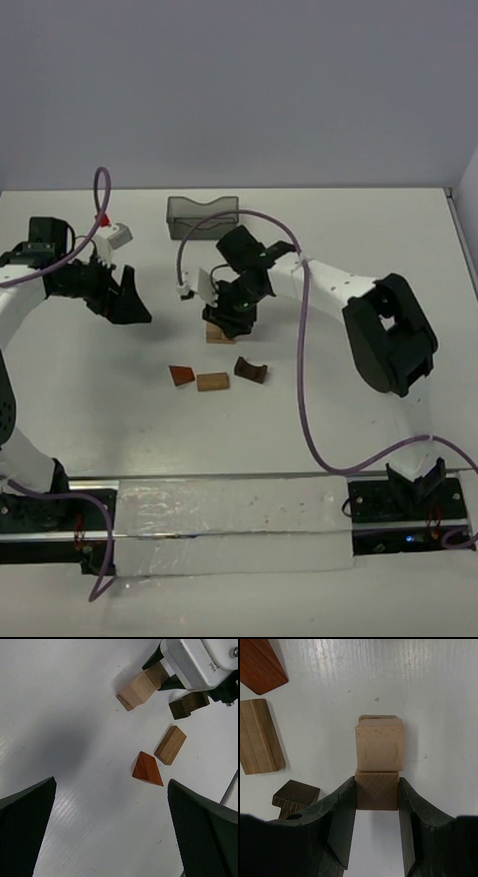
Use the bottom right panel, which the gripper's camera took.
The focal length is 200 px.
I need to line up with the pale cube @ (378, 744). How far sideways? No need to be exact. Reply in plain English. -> For the pale cube @ (378, 744): 2 mm to the right.
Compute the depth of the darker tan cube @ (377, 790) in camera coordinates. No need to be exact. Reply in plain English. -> Around 132 mm.
